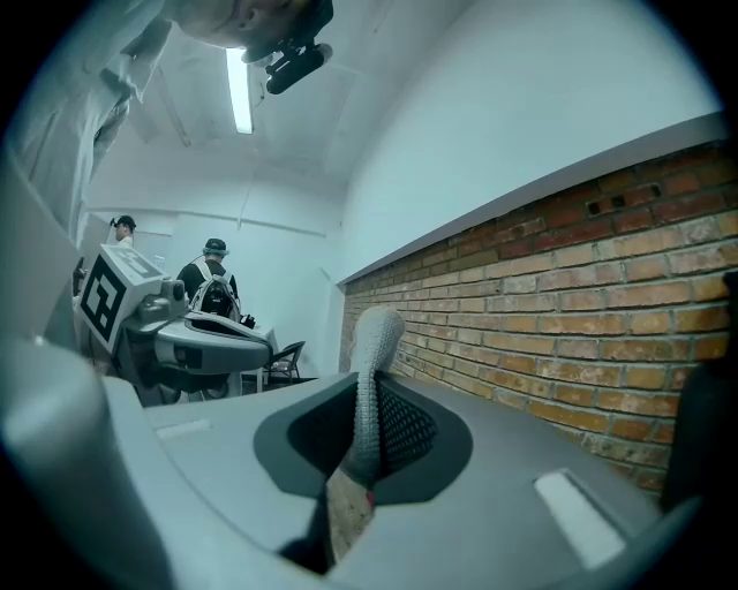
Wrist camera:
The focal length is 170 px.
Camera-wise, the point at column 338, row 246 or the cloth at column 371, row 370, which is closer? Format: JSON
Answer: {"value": "cloth at column 371, row 370"}
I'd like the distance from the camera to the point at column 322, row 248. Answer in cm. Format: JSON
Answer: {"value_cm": 242.6}
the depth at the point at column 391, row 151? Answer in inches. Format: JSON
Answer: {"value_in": 44.2}
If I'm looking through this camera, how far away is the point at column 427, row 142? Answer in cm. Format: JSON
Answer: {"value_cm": 71.1}
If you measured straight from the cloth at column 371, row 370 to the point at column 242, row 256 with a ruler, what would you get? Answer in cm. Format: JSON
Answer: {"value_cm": 260.3}
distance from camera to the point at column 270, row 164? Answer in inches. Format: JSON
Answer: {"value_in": 86.8}
